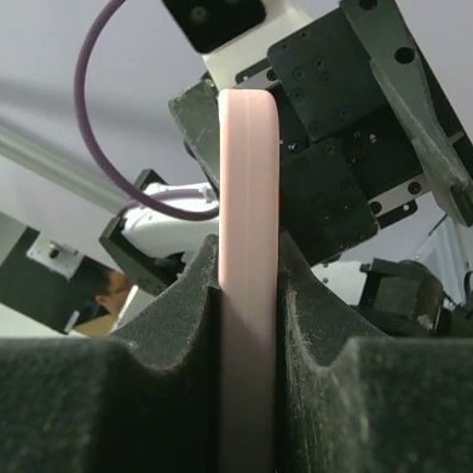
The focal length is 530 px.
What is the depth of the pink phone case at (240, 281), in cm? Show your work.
Actual size ≈ 1.1 cm
Opposite edges: (219, 281), (276, 281)
Apparent size = 276 - 219 = 57 px
Distance = focal length * actual size / apparent size = 530 * 1.1 / 57 = 10.2 cm
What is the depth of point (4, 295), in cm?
123.8
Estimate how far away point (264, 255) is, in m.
0.10
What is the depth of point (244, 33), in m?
0.27
